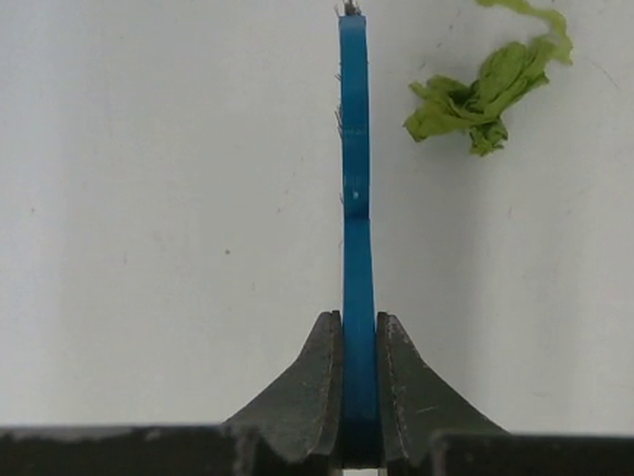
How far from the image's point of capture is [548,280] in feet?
1.254

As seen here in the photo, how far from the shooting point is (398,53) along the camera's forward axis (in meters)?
0.431

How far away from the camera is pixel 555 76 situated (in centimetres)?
38.6

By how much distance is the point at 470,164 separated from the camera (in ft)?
1.334

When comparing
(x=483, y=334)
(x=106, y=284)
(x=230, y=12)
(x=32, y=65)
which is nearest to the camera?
(x=483, y=334)

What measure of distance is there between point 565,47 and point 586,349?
20.4cm

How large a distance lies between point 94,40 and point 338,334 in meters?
0.515

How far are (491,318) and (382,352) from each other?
0.309 meters

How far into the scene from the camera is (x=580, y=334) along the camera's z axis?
1.221ft

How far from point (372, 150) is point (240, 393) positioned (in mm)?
223

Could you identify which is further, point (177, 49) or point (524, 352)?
point (177, 49)

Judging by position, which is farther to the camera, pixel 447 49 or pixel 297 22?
pixel 297 22

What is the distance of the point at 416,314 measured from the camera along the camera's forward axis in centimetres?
41.8

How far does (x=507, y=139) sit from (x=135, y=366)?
14.39 inches

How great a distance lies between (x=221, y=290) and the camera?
48.3 cm

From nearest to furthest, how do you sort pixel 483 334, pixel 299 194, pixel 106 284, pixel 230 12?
pixel 483 334 → pixel 299 194 → pixel 230 12 → pixel 106 284

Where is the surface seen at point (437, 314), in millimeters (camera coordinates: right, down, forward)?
(88, 56, 412)

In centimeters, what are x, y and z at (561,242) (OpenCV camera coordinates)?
(16.8, 0.3, 38.0)

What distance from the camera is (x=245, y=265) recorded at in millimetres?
475

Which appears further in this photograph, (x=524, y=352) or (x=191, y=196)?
(x=191, y=196)

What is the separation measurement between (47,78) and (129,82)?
9.6 centimetres

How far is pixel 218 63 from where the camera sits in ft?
1.618

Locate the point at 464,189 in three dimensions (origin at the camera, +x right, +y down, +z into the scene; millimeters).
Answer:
(107, -35, 407)
